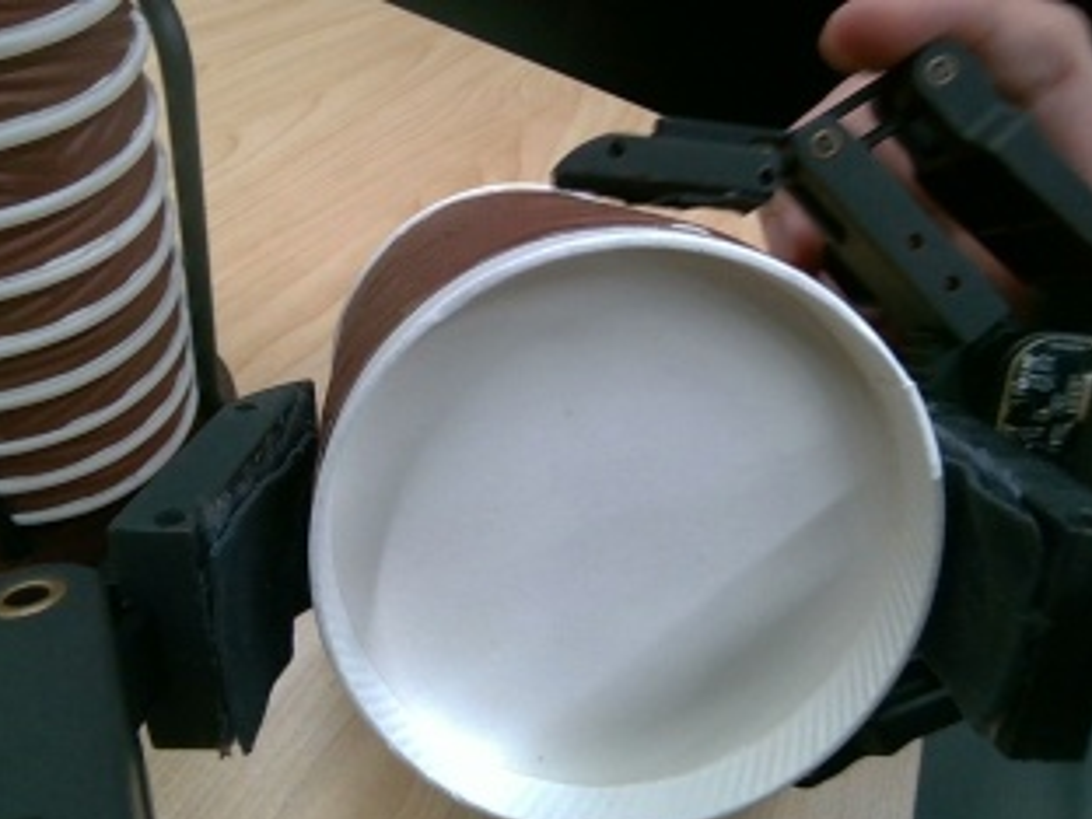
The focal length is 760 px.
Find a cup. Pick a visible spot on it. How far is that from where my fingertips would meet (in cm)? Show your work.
Where the fingertips would meet: at (573, 463), depth: about 11.2 cm
Cup: at (624, 540), depth: about 8.8 cm
Forward = object depth - fingertip depth = 8.8 - 11.2 = -2.4 cm
Right of the fingertips: about 0.4 cm
Down from the fingertips: about 0.8 cm
Total distance = sqrt(forward^2 + right^2 + down^2) = sqrt((-2.4)^2 + 0.4^2 + 0.8^2) = 2.6 cm
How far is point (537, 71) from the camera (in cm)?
48.0
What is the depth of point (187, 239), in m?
0.186
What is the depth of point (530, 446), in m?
0.086
